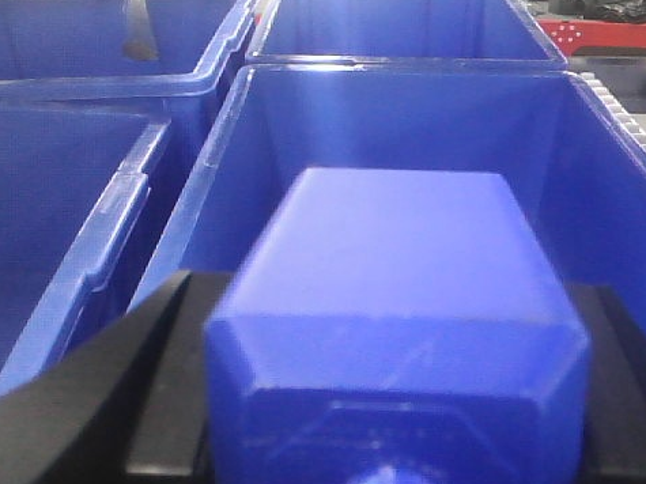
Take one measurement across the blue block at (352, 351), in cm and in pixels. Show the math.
Actual size ≈ 4.1 cm
Edge pixels: (207, 350), (586, 353)
Size in pixels = √((586 − 207)² + (353 − 350)²) = 379 px
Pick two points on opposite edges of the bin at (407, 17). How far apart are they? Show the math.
Actual size ≈ 33.4 cm
Edge pixels: (264, 14), (533, 20)
Size in pixels = √((533 − 264)² + (20 − 14)²) = 269 px
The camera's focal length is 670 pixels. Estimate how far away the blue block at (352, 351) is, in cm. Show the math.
Depth = focal length × actual size / size in pixels = 670 × 4.1 / 379 = 7.2 cm
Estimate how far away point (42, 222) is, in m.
0.598
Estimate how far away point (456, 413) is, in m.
0.067
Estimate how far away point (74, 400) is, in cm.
7.5
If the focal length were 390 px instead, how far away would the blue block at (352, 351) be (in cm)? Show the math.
Depth = focal length × actual size / size in pixels = 390 × 4.1 / 379 = 4.2 cm
